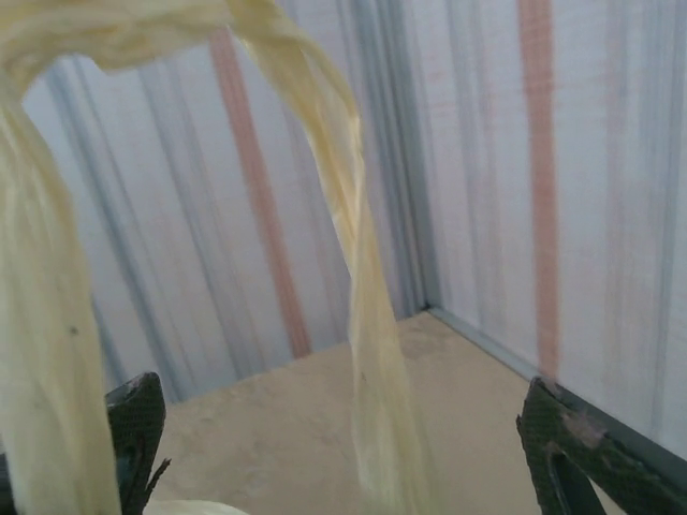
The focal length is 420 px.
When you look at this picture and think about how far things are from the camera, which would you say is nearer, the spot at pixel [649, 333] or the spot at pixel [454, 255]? spot at pixel [649, 333]
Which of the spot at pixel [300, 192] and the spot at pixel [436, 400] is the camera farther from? spot at pixel [300, 192]
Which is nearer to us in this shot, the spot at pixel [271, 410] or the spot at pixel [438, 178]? spot at pixel [271, 410]
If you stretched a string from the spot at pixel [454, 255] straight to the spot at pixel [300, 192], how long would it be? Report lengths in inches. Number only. 11
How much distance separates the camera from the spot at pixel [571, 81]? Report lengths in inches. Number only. 16
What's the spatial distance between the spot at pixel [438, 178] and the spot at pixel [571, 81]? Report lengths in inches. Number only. 11
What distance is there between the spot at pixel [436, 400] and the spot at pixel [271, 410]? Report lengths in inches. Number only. 9
